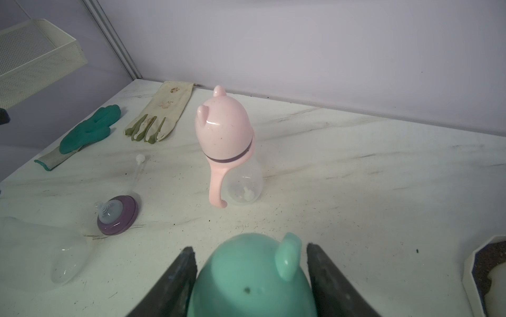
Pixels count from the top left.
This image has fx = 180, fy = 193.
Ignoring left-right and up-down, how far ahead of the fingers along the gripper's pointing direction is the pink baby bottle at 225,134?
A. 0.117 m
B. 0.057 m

A. 0.117 m

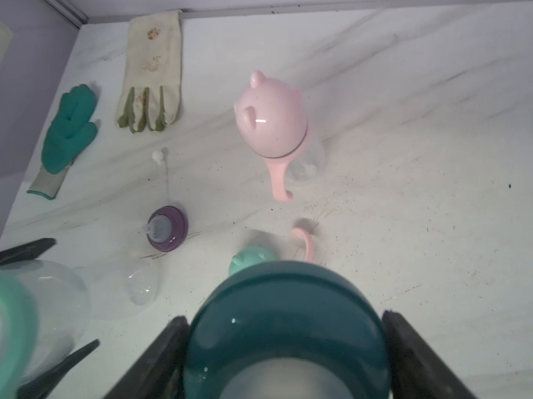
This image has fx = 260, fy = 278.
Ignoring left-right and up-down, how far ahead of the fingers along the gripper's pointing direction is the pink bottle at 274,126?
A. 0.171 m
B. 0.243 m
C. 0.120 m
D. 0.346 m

A. 0.171 m

